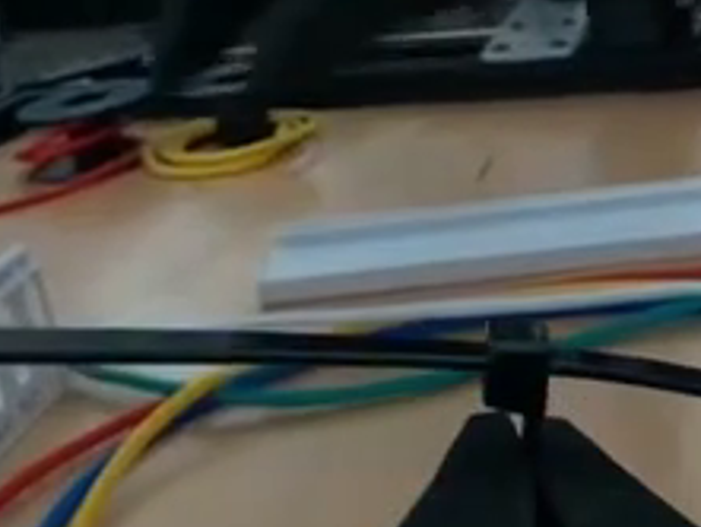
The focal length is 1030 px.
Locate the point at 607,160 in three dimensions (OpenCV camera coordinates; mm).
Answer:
(113, -45, 442)

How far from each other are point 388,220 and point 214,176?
133 millimetres

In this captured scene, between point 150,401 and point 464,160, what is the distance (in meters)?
0.216

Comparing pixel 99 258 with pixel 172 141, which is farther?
pixel 172 141

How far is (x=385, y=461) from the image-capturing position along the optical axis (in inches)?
10.22

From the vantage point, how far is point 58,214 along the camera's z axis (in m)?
0.487

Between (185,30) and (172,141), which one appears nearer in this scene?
(185,30)

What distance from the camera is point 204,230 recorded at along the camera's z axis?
1.428 feet

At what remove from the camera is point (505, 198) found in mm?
419

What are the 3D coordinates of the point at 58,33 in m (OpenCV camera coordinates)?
(-1.362, -1.081, 5.006)

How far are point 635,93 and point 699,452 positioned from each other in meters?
0.322

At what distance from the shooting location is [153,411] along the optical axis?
0.294 meters

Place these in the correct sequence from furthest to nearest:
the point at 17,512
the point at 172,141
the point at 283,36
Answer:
1. the point at 172,141
2. the point at 17,512
3. the point at 283,36

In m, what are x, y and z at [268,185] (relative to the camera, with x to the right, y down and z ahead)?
(-0.036, -0.035, 0.475)

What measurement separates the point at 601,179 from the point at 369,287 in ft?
0.414

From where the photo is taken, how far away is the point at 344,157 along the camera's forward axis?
500mm

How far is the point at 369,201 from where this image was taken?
0.438 metres

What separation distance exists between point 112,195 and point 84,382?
191 mm

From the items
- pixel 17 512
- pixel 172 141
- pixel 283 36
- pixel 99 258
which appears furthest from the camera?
pixel 172 141

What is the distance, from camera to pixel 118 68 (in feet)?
2.188

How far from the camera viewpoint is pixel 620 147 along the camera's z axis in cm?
45.7

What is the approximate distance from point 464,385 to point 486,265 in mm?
73
